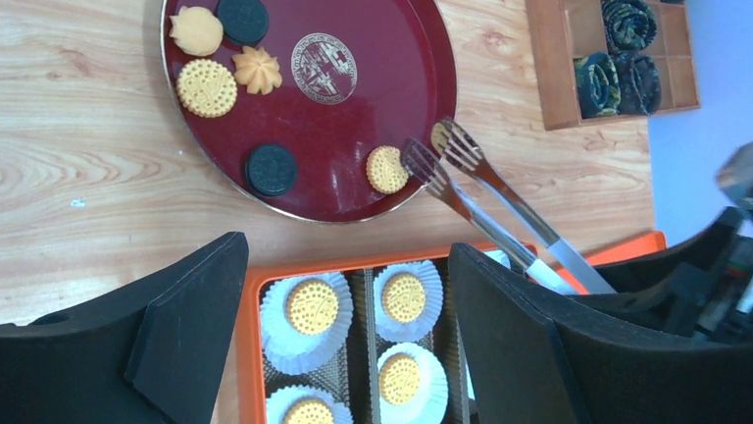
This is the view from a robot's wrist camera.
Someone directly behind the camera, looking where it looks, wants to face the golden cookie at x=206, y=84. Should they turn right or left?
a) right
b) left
b) left

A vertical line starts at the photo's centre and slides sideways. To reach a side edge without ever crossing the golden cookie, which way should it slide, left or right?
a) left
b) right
b) right

